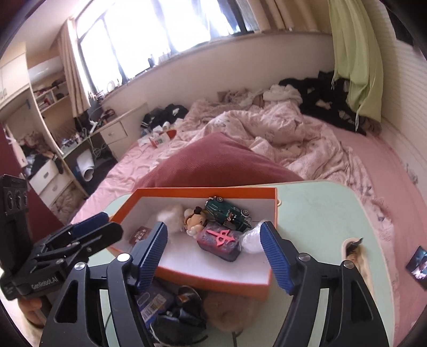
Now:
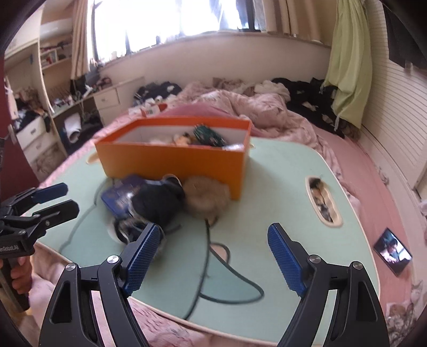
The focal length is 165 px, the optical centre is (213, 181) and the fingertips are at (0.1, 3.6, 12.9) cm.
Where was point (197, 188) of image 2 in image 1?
[219, 306]
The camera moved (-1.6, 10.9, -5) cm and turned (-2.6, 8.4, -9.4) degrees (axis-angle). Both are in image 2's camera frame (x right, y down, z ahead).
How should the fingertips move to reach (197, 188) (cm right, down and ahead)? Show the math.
Same point in image 1: (219, 306)
Lens distortion: too large to triangulate
Depth ≈ 18.1 cm
Right of the camera = (x - centre x) * depth / focal length = (197 - 213) * 18.1 / 165 = -1.8 cm
Down from the camera = (y - centre y) * depth / focal length = (188 - 181) * 18.1 / 165 = 0.8 cm
Offset = (right, down, depth) - fingertips = (-1.8, 0.8, 18.1) - (0.1, 3.6, 12.9) = (-1.9, -2.8, 5.2) cm
Is that point where the fingertips would close? no
